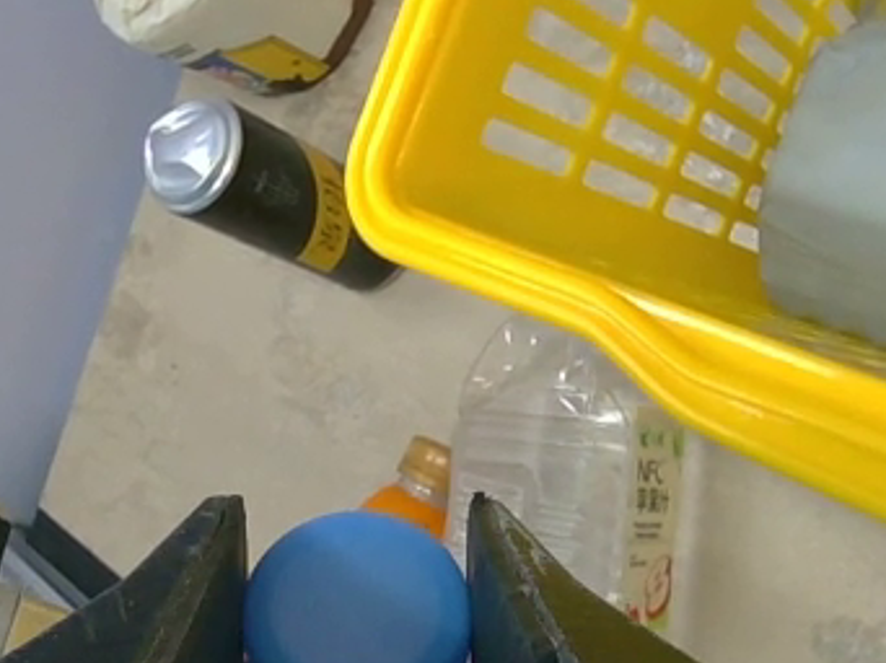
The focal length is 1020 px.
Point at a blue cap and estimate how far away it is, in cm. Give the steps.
Pixel: (356, 609)
Edges: (247, 646), (467, 646)
Size in the image = 467 - 247 = 220 px
Real size ≈ 2.8 cm
Distance from the camera = focal length * real size / size in the image = 1020 * 2.8 / 220 = 13.0 cm
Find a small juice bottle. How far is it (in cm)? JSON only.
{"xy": [431, 472], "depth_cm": 48.3}
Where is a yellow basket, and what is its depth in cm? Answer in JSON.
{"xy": [568, 135], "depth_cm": 29.6}
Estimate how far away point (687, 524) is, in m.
0.440
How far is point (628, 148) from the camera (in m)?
0.319
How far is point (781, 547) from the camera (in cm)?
41.6
